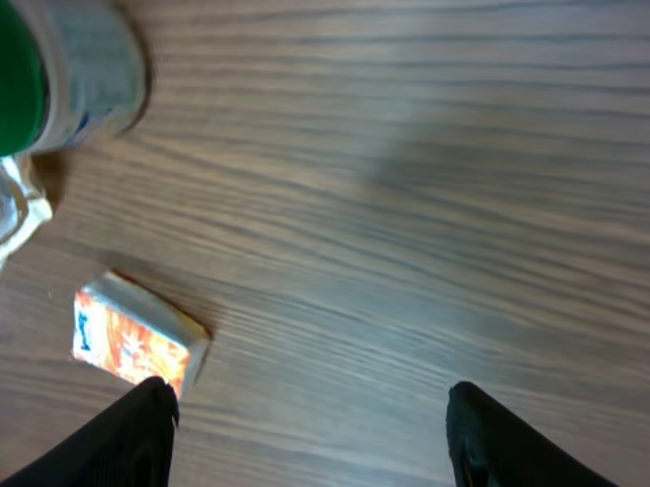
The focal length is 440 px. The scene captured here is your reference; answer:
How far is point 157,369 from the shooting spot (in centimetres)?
24.2

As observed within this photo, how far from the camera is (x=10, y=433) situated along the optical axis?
366mm

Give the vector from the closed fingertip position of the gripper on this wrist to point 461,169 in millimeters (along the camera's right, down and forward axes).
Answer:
(58, -65, 90)

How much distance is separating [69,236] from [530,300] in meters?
0.256

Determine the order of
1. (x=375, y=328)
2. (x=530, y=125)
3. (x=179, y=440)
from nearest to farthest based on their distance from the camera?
(x=530, y=125), (x=375, y=328), (x=179, y=440)

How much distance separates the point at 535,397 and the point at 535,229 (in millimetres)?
86

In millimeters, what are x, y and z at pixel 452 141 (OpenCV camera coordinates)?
(53, -42, 181)

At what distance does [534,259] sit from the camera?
7.46 inches

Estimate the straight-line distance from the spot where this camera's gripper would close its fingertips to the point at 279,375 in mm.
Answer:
167

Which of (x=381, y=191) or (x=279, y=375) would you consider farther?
(x=279, y=375)

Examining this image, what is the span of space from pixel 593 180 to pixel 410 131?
0.242ft

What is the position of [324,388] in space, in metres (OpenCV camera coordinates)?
(0.000, 0.082, 0.249)

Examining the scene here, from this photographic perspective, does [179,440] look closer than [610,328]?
No

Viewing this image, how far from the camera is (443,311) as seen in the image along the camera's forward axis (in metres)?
0.211

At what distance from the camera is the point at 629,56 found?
0.154 meters

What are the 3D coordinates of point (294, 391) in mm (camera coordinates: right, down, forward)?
(-18, 86, 256)

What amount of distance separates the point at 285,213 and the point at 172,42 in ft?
0.307

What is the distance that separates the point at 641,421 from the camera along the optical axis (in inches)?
7.95

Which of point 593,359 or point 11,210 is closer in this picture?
point 593,359

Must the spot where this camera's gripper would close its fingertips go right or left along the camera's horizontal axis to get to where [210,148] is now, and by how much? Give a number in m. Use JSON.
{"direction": "left", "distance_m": 0.055}

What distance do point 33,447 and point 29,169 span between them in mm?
259

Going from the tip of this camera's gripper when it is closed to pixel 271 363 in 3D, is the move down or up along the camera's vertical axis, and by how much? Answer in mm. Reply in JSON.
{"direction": "down", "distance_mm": 34}

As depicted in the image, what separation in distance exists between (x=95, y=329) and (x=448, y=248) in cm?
19.4

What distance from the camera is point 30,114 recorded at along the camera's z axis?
0.154 m

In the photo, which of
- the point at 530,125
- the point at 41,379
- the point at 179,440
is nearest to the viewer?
the point at 530,125

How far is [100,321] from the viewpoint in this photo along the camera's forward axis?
239 millimetres

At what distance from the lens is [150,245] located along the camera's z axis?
0.809 feet
